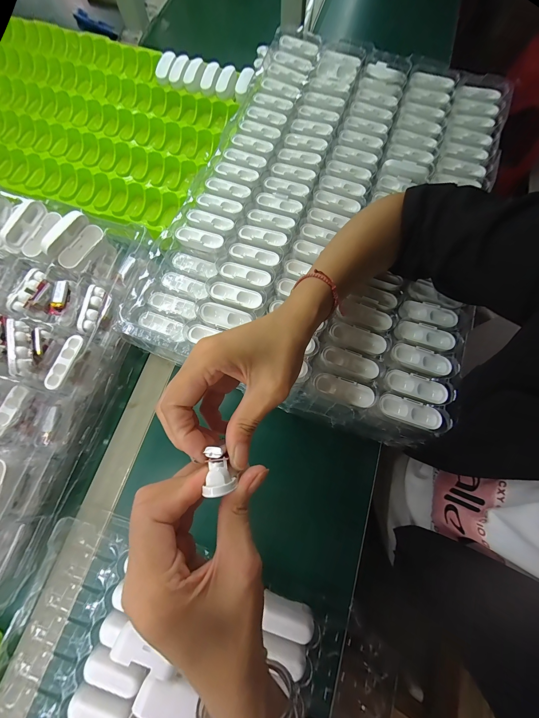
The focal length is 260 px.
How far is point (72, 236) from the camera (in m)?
0.305
